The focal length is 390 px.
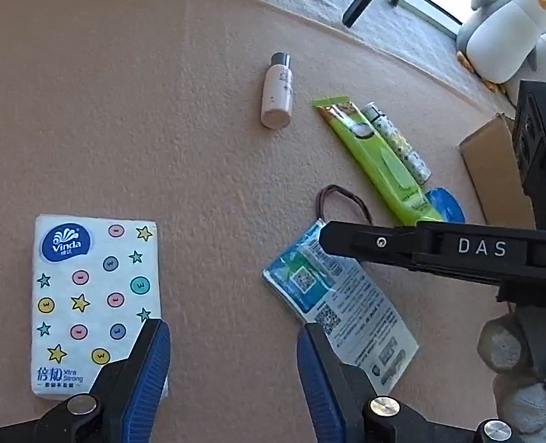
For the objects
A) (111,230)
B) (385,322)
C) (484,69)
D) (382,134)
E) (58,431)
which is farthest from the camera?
(484,69)

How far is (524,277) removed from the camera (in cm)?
16.1

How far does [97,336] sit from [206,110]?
174 millimetres

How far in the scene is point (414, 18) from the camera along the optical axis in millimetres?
588

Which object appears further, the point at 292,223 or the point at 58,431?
the point at 292,223

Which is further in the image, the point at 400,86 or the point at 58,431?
the point at 400,86

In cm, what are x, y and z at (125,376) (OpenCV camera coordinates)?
(-3.5, 3.8, 8.5)

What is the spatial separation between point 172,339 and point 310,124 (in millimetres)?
200

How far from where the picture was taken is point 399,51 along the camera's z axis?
47.6 centimetres

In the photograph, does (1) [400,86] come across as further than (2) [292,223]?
Yes

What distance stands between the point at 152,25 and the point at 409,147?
0.252 meters

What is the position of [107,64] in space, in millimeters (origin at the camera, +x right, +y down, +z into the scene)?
(-113, -110, 240)

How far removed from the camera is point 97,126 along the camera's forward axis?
0.217m

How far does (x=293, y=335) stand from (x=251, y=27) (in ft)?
0.889

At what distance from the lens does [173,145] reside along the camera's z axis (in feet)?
0.780

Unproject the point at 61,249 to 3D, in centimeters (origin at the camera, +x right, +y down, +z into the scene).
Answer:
(-9.0, 1.2, 15.1)

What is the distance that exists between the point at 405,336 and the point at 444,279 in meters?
0.077

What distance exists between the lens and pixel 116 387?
81mm

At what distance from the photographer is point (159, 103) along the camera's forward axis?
247 millimetres

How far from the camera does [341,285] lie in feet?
0.835

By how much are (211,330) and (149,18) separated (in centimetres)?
24.7

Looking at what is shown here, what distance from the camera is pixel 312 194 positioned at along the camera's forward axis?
0.909 feet

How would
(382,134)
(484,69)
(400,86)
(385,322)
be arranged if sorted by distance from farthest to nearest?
(484,69)
(400,86)
(382,134)
(385,322)
